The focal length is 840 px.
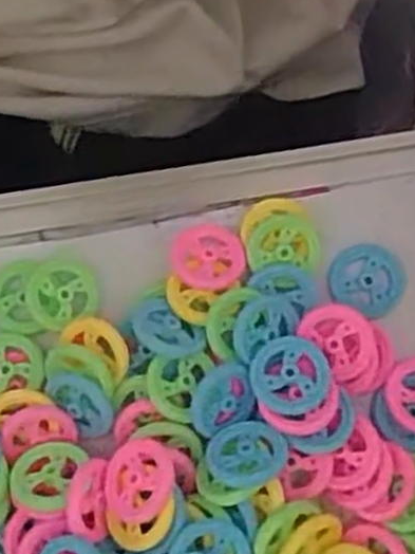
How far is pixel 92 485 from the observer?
0.311 m

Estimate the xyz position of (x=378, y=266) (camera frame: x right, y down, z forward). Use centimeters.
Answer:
(7.0, -0.4, 34.2)

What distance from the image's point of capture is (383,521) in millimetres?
315

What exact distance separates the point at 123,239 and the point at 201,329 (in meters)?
0.052

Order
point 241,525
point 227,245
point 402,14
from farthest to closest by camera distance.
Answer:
1. point 402,14
2. point 227,245
3. point 241,525

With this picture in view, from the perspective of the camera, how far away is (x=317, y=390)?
314 mm

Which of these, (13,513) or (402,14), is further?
(402,14)

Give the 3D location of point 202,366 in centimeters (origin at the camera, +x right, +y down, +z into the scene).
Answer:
(-0.2, 3.5, 33.0)

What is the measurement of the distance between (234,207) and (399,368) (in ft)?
0.303

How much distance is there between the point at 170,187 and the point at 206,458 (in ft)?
0.493

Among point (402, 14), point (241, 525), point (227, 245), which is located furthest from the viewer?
point (402, 14)

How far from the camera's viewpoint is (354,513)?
12.55 inches

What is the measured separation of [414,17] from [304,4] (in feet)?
0.556

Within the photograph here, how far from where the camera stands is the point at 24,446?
325 millimetres

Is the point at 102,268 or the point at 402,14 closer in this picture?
the point at 102,268

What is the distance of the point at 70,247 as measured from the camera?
1.130ft

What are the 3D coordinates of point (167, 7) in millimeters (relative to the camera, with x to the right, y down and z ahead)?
(-20, -133, 413)

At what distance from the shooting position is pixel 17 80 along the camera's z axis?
1.391 feet

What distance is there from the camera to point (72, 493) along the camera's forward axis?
0.998 ft

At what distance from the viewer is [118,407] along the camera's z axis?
0.324m

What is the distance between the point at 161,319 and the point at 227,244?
0.042 metres

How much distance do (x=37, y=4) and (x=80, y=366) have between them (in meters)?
0.168
